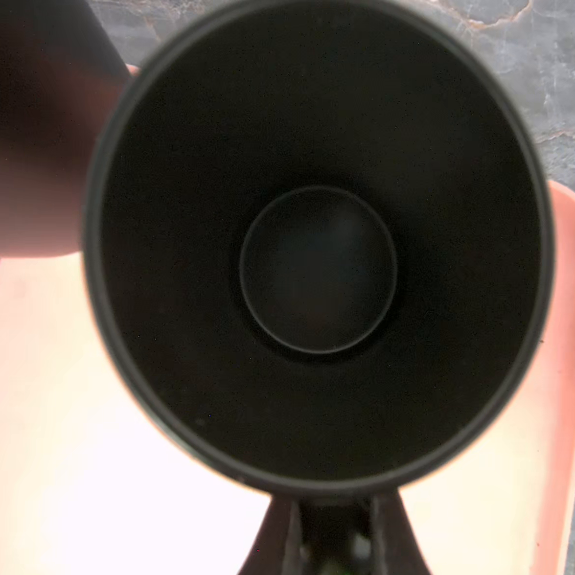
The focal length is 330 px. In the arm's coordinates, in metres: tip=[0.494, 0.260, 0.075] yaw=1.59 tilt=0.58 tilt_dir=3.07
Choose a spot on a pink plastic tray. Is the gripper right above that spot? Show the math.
Pink plastic tray: pixel (20, 480)
Spot straight below the gripper: (324, 416)
Gap right in the image ≈ -0.125 m
Gap up in the image ≈ -0.022 m
Image right, in the arm's axes = (cos(yaw), sin(yaw)) = (cos(1.59), sin(1.59)) = (-0.019, 1.000)
Image up, in the arm's axes = (-sin(yaw), cos(yaw)) = (-1.000, -0.019)
Move = gap right × image right + gap up × image up = -0.125 × (-0.019, 1.000) + (-0.022) × (-1.000, -0.019) = (0.024, -0.125) m
New position = tip + move = (0.494, 0.260) + (0.024, -0.125) = (0.518, 0.135) m
Length of the move = √(0.024² + (-0.125)²) = 0.127 m
Lined up (within 0.02 m)? 0.127 ≥ 0.02, so no
